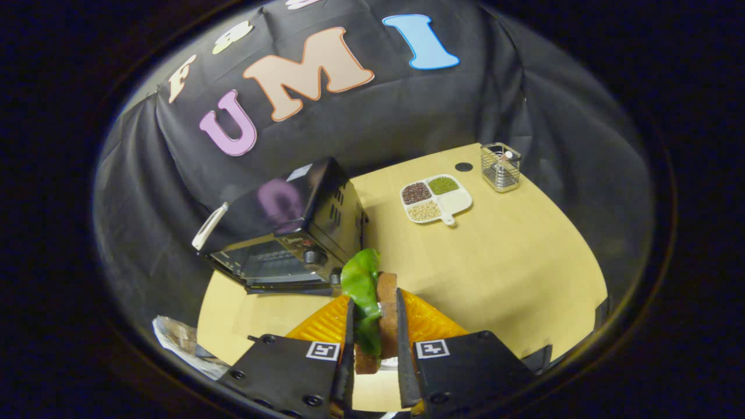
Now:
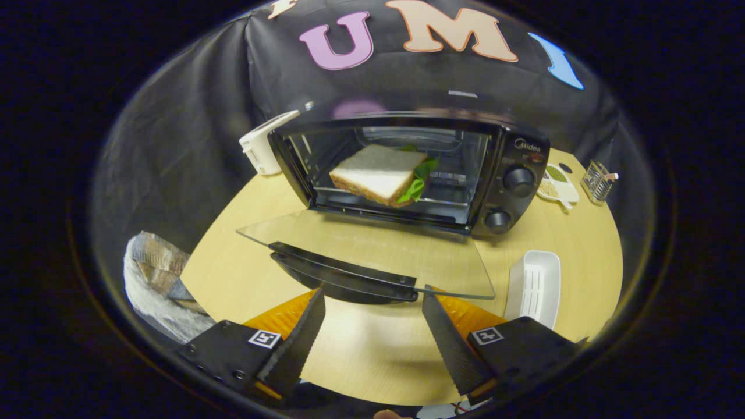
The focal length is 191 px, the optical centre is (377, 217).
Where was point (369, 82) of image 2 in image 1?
[269, 159]
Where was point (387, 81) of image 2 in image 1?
[278, 156]
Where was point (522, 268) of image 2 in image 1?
hidden
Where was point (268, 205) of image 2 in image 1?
[228, 289]
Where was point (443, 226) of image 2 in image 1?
[317, 288]
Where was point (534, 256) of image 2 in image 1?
hidden
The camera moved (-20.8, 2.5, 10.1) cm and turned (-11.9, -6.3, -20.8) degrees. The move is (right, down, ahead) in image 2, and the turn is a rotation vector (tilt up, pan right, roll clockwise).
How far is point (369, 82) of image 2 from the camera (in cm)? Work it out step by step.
Match in image 1: (269, 159)
Lens distortion: too large to triangulate
Estimated depth ≈ 50.8 cm
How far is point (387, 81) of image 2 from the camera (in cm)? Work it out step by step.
Match in image 1: (278, 156)
Lens distortion: too large to triangulate
Estimated depth ≈ 48.9 cm
